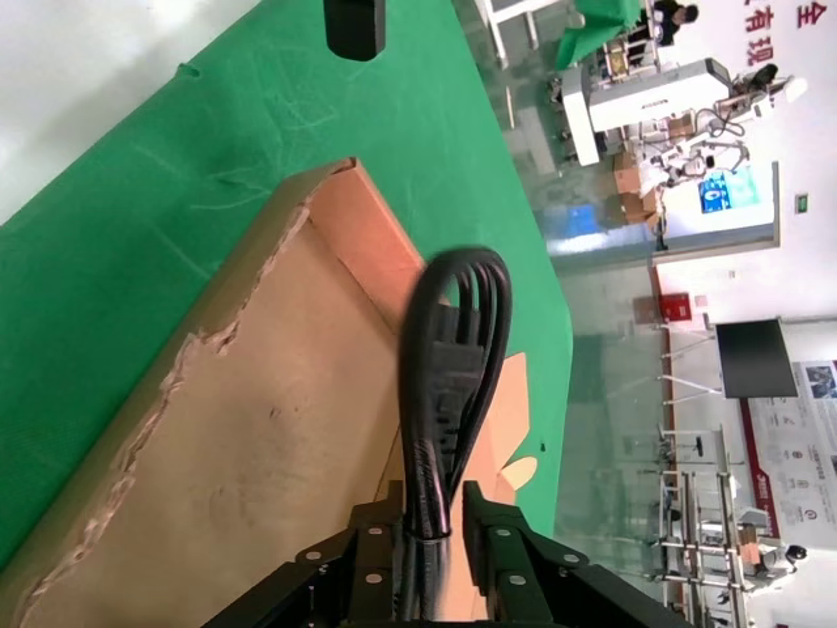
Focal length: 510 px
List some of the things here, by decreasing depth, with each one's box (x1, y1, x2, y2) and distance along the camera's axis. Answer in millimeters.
1. cardboard box: [620, 191, 658, 228]; 5233 mm
2. cardboard box: [613, 152, 641, 194]; 4983 mm
3. black monitor: [717, 319, 798, 399]; 4914 mm
4. green exit sign: [795, 194, 808, 215]; 4671 mm
5. cardboard box: [667, 114, 696, 140]; 4628 mm
6. poster board: [742, 361, 837, 550]; 4618 mm
7. metal frame rack: [654, 428, 748, 628]; 4129 mm
8. white machine: [561, 59, 732, 165]; 3599 mm
9. cardboard box: [0, 160, 528, 628]; 260 mm
10. black plastic part: [324, 0, 386, 61]; 218 mm

